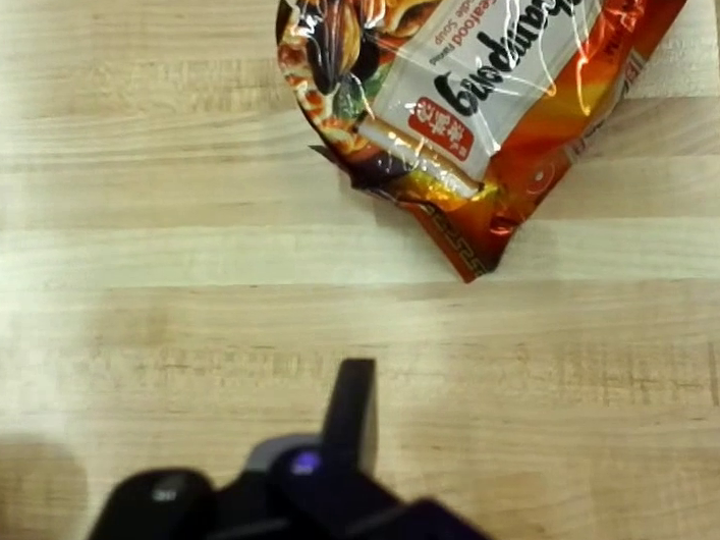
Query: How far into the scene is point 263,232, counting from the camera?
Options: 196 mm | 583 mm | 113 mm | 338 mm
Result: 338 mm
Query: How far into the scene is point 88,107, counting from the camera?
Options: 363 mm | 1270 mm | 679 mm
Result: 363 mm
Query: How far into the scene is the noodle packet at 486,60, counting from the camera?
Options: 1223 mm | 594 mm | 2516 mm | 289 mm
Result: 289 mm
Query: How far into the scene is point 578,323, counting from the camera?
Options: 307 mm | 621 mm
Result: 307 mm
Query: How far into the scene is point 656,319, counting from the camera?
Options: 301 mm | 141 mm | 645 mm
Result: 301 mm
